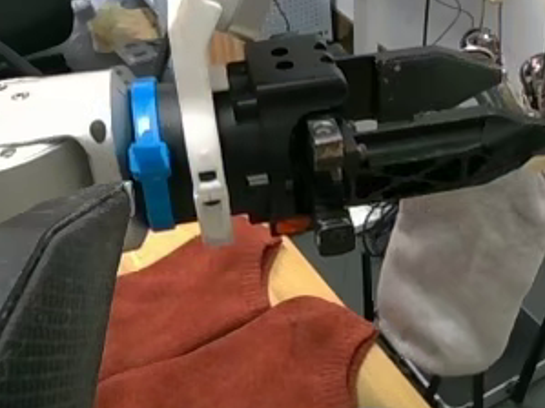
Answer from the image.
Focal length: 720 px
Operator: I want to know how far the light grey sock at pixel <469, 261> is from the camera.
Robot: Approx. 34.7 cm.
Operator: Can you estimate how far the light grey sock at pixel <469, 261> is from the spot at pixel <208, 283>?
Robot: Approx. 20.2 cm.
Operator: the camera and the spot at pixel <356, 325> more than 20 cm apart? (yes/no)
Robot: Yes.
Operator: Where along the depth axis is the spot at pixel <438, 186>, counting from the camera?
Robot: Approx. 25.3 cm.
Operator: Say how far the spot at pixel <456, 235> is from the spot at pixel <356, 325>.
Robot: Approx. 13.5 cm.
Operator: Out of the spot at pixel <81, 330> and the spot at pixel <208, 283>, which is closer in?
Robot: The spot at pixel <81, 330>.
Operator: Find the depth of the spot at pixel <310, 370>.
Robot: Approx. 43.3 cm.
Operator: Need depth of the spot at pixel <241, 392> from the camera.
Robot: Approx. 42.7 cm.
